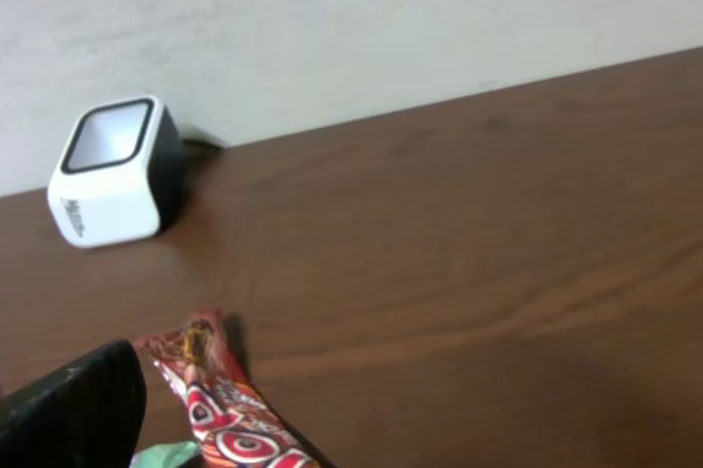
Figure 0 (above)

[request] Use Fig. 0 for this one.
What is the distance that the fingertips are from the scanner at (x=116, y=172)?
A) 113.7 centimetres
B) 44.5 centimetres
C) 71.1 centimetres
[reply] B
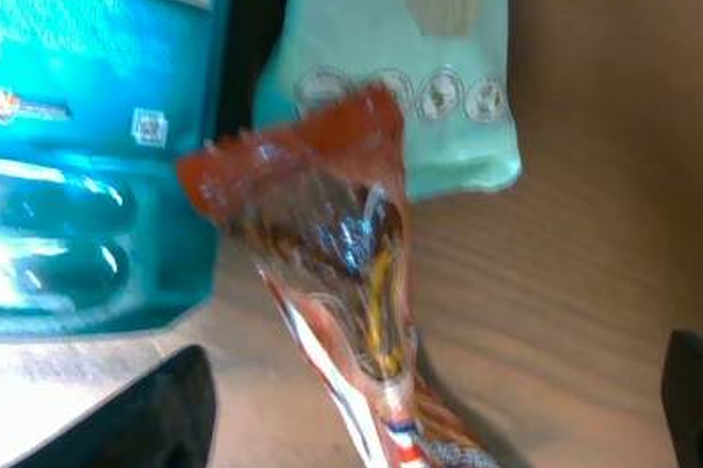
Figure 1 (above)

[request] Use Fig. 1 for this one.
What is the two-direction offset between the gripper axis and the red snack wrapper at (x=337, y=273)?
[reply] 1.9 centimetres left, then 0.3 centimetres up
